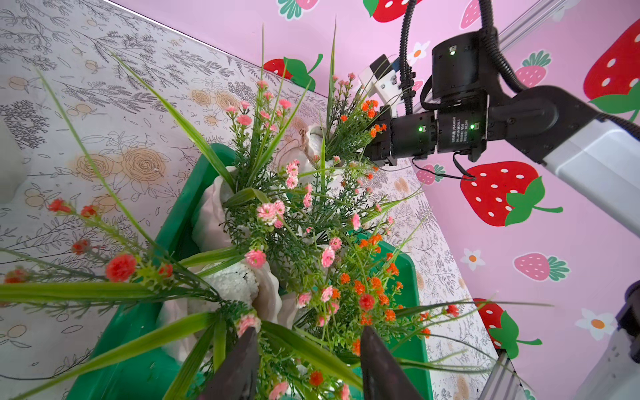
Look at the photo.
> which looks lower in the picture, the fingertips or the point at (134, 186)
the fingertips
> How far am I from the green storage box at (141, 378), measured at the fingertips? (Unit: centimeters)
18.7
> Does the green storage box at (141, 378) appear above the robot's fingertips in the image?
no
